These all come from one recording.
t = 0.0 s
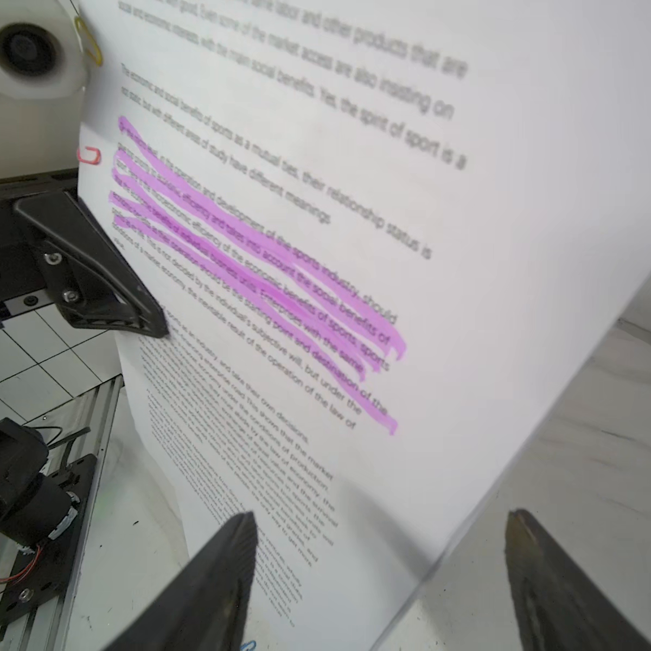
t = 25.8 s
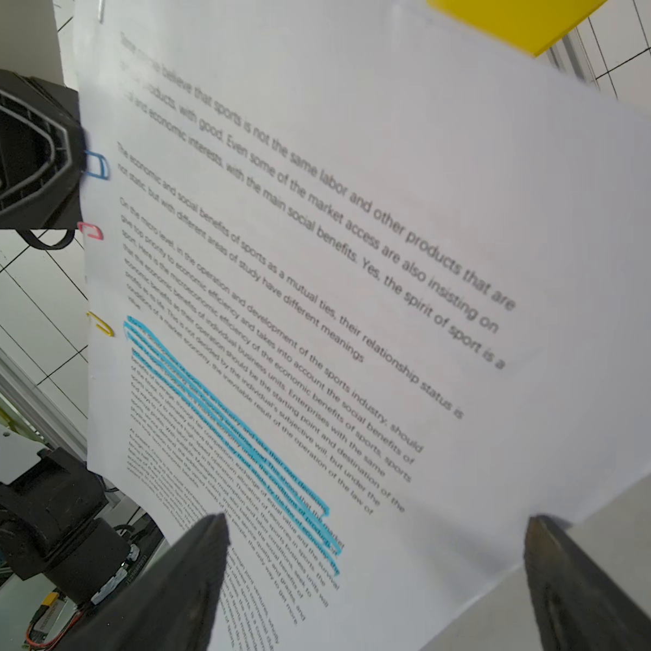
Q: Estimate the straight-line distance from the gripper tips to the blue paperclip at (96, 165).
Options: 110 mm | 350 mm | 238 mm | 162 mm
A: 162 mm
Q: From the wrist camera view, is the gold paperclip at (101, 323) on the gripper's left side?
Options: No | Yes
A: Yes
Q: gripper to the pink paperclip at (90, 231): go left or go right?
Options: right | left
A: left
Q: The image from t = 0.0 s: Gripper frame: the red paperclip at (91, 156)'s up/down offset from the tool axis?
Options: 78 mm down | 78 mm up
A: 78 mm up
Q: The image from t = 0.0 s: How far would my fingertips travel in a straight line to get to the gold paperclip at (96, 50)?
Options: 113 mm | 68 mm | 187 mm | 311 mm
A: 187 mm
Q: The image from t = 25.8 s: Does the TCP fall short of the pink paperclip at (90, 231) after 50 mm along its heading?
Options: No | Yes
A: Yes
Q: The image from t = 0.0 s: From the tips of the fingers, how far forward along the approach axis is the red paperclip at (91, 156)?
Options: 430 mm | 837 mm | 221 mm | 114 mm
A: 114 mm
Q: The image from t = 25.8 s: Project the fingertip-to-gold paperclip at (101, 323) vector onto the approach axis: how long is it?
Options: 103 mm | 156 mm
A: 103 mm
